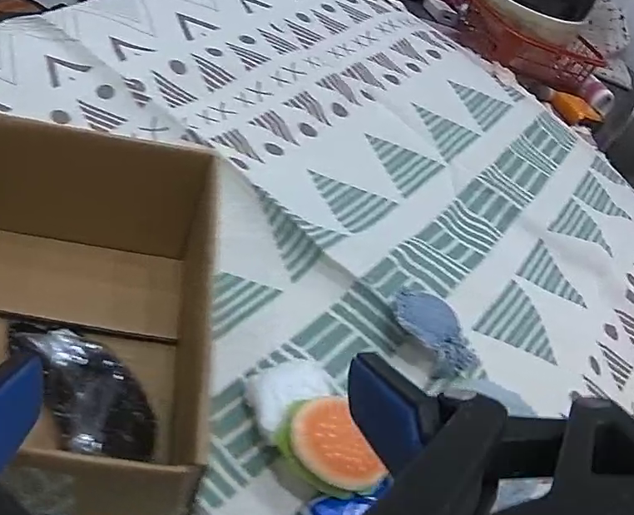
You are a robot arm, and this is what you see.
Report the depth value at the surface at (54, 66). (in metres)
0.482 metres.
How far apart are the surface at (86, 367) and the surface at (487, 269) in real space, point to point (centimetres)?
32.6 centimetres.
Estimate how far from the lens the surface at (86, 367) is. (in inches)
10.7 inches.
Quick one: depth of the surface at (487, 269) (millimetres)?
484 millimetres.
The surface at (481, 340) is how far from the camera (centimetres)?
43.7 centimetres.
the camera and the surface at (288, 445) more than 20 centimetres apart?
Yes.
